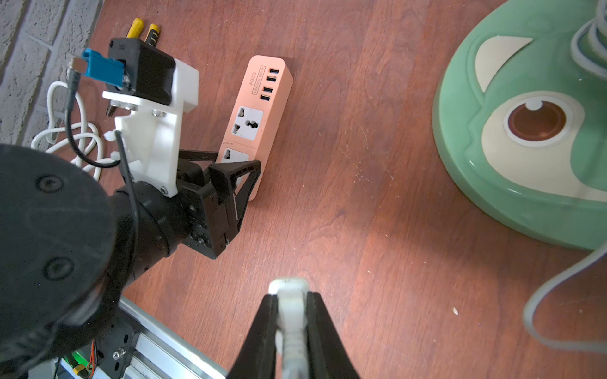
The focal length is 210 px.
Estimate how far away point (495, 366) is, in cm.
18.0
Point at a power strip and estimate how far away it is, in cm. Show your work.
Pixel: (266, 84)
Opposite edges: (230, 117), (276, 132)
Span in pixels = √((276 − 230)² + (132 − 117)²) = 48 px
Actual span ≈ 5.5 cm
Depth = focal length × actual span / span in pixels = 210 × 5.5 / 48 = 24.1 cm
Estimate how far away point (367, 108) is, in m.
0.241
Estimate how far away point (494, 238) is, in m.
0.191
